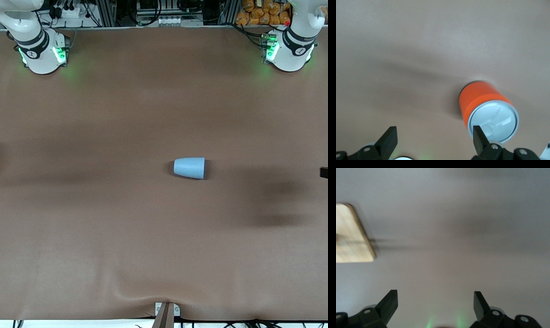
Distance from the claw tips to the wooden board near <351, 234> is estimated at 28.4 cm.
